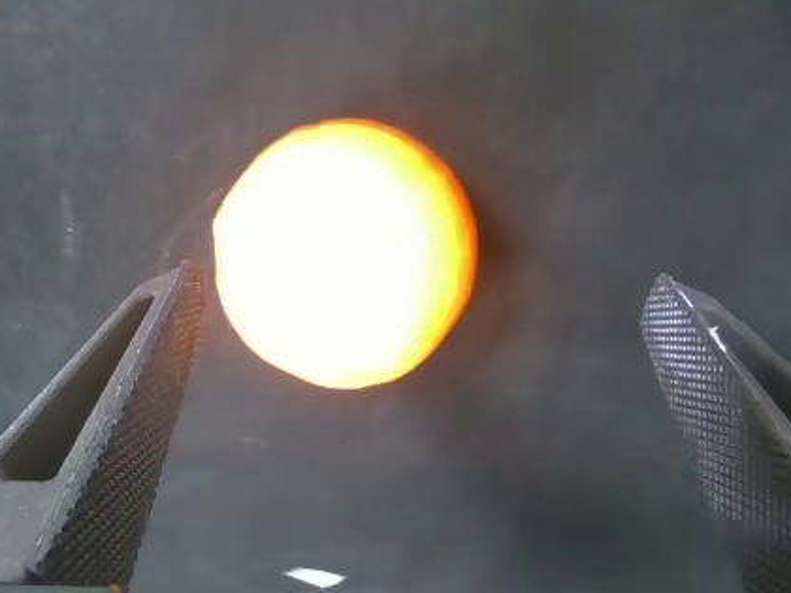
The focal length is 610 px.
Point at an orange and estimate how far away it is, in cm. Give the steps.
Location: (343, 251)
Endpoints: (264, 361), (424, 147)
Span in pixels = √((424 − 264)² + (361 − 147)²) = 267 px
Physical span ≈ 7.4 cm
Depth = focal length × physical span ÷ span in pixels = 610 × 7.4 ÷ 267 = 16.9 cm
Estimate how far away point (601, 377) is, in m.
0.197
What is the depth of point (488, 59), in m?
0.175
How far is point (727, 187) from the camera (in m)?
0.171
